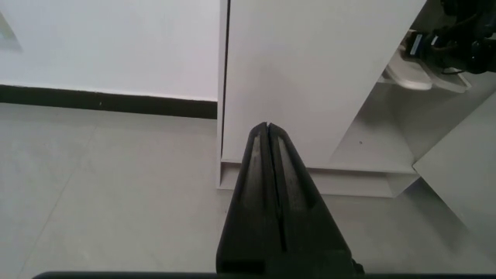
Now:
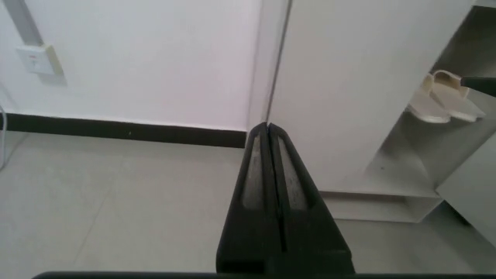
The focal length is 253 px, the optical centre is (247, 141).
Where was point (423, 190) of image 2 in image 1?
[401, 166]
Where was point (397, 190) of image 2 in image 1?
[373, 166]
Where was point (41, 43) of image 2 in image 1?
out of view
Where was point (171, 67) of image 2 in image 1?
[135, 30]
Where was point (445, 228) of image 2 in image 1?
[423, 203]
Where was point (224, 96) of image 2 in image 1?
[196, 64]
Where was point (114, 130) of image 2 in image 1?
[83, 100]
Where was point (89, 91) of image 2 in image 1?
[49, 58]
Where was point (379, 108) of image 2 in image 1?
[349, 78]
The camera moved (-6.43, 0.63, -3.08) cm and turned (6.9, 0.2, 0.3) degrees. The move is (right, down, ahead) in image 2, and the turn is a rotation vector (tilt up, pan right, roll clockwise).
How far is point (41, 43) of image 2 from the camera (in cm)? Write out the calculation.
In image 1: out of view, so can't triangulate
Estimated depth ~ 53.9 cm
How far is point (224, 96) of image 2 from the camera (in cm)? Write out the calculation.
In image 1: (196, 64)
Lens distortion: small
Corrected for the turn = (196, 64) rotated by (-6.9, -0.2, -0.3) degrees = (196, 96)
Disparity in x = 196 - 224 = -28 px
Pixels from centre = 196 - 247 = -51 px
Depth = (focal length * move right - pixels from centre * move ahead) / disparity = (253 * (-6.43) - (-51) * (-3.08)) / (-28) = (-1626.79 - 157.08) / (-28) = -1783.87 / (-28) = 63.7 cm
